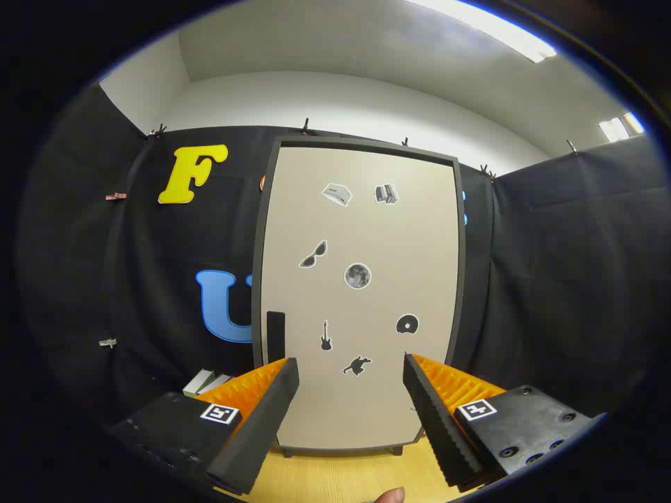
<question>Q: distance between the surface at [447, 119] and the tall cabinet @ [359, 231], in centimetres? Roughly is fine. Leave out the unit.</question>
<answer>157</answer>
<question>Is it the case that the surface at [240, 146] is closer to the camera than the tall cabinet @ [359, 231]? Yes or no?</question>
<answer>No.</answer>
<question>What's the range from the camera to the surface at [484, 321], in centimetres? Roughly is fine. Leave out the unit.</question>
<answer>95</answer>
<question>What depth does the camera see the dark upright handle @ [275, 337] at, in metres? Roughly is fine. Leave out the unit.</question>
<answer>0.34</answer>
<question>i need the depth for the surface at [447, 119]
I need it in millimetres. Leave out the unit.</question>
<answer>1237</answer>
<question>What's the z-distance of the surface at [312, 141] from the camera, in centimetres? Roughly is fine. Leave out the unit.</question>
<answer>37</answer>
